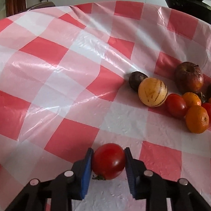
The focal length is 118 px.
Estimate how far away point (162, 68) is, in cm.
21.8
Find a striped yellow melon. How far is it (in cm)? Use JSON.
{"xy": [152, 92], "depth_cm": 14.9}
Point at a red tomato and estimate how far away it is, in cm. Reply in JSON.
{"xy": [109, 161], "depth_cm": 9.8}
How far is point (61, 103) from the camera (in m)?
0.15
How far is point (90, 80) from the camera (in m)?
0.16
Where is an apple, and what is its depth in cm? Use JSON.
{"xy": [189, 77], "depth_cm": 16.6}
